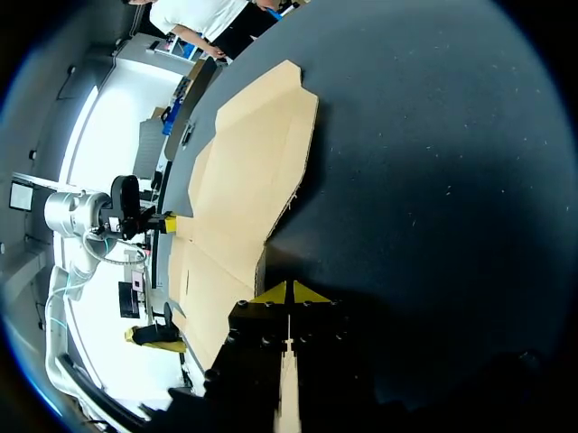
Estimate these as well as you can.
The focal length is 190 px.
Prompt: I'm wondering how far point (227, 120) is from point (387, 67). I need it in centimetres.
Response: Approx. 22.9 centimetres.

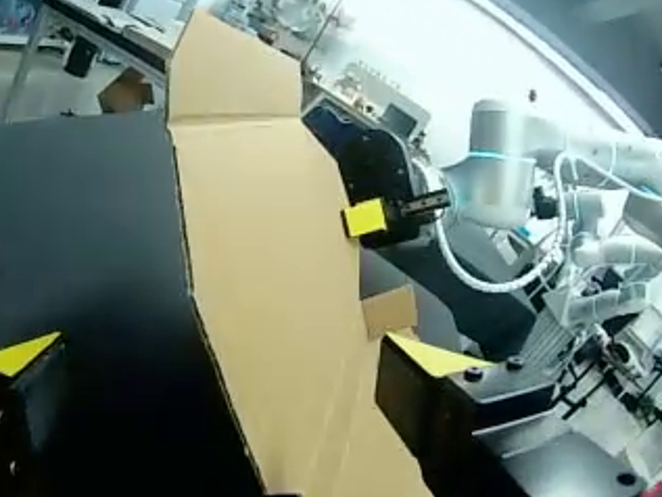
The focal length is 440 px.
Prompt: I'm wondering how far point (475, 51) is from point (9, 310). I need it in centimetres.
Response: Approx. 491.7 centimetres.

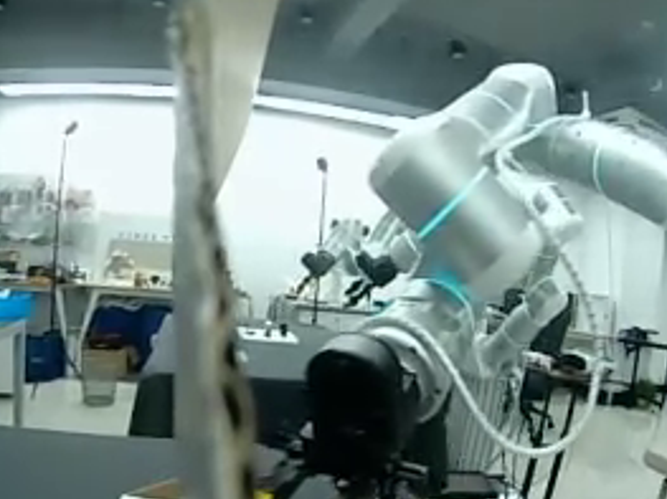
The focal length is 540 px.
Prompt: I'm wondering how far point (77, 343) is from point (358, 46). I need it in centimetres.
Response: Approx. 342.4 centimetres.

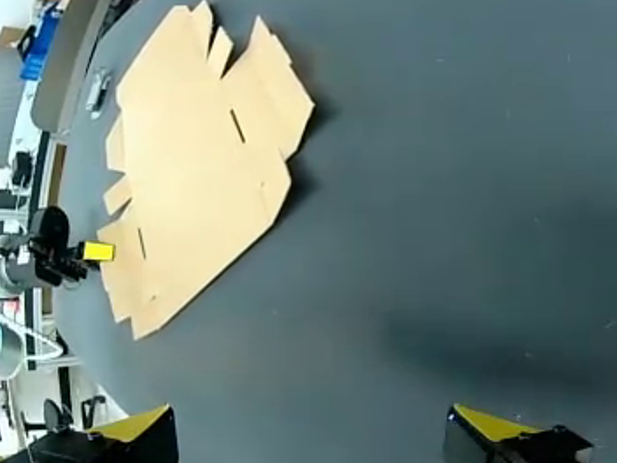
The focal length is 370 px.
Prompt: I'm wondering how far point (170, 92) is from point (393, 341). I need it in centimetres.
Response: Approx. 37.8 centimetres.

